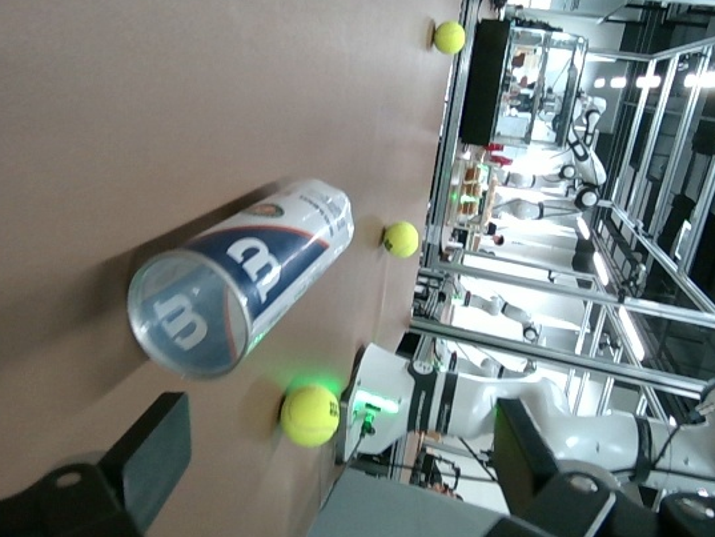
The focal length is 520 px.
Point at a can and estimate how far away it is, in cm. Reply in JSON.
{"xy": [207, 299], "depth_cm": 28.3}
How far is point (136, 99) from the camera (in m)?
0.263
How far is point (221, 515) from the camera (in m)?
0.469
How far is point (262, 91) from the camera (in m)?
0.398
